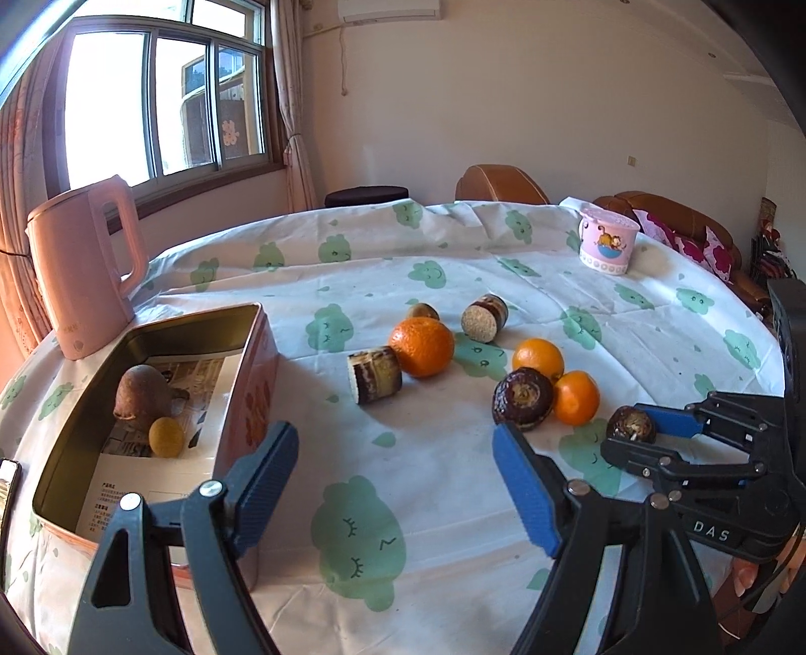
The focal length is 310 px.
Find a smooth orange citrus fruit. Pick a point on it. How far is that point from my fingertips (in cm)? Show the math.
Where the fingertips would meet: at (393, 425), depth ≈ 13.1 cm
Smooth orange citrus fruit: at (421, 342), depth ≈ 20.2 cm
Forward = object depth - fingertip depth = 20.2 - 13.1 = 7.1 cm
Right of the fingertips ≈ 1.8 cm
Down from the fingertips ≈ -3.6 cm
Total distance = sqrt(forward^2 + right^2 + down^2) = sqrt(7.1^2 + 1.8^2 + (-3.6)^2) = 8.2 cm
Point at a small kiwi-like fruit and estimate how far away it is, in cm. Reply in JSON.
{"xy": [166, 435], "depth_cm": 14.9}
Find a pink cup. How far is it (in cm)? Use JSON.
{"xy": [605, 233], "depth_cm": 34.8}
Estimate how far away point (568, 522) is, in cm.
6.2
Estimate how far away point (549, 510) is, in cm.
6.6
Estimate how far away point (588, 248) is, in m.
0.392
